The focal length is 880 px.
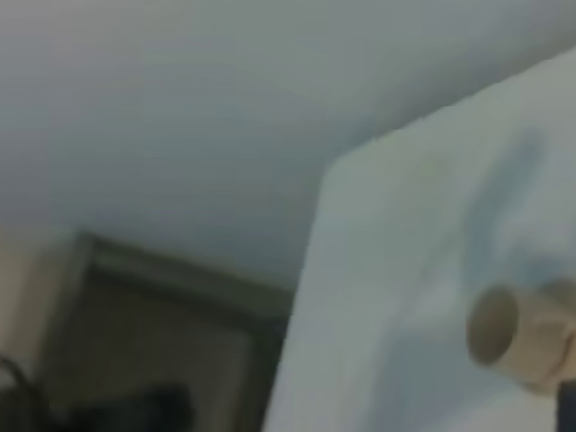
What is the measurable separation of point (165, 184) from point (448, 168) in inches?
20.11

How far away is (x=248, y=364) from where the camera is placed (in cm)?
183.9

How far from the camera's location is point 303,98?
0.836 metres

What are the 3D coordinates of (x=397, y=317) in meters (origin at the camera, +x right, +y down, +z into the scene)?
(0.088, 0.082, 0.711)

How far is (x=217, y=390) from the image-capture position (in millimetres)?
1822

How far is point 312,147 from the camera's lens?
3.084 ft

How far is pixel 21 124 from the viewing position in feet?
3.368

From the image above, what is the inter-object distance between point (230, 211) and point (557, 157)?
659 mm

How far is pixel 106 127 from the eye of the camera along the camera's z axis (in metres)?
0.993

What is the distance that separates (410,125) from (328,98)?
0.084 meters

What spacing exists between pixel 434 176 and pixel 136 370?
45.17 inches

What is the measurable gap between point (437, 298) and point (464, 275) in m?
0.035

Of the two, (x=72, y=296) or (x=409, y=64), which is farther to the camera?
(x=72, y=296)

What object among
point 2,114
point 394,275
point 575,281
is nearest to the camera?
point 575,281

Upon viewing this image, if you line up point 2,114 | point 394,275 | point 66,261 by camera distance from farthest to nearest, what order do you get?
point 66,261 > point 2,114 > point 394,275

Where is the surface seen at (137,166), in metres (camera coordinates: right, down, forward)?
(-0.184, -0.061, 1.096)

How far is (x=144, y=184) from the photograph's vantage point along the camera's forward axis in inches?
45.25

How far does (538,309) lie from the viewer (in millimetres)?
495

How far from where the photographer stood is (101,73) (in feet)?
2.849

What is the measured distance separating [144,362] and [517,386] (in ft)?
4.213

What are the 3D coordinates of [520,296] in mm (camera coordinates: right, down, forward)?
(131, 45, 497)

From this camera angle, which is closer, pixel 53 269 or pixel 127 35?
pixel 127 35

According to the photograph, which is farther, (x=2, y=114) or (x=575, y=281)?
(x=2, y=114)
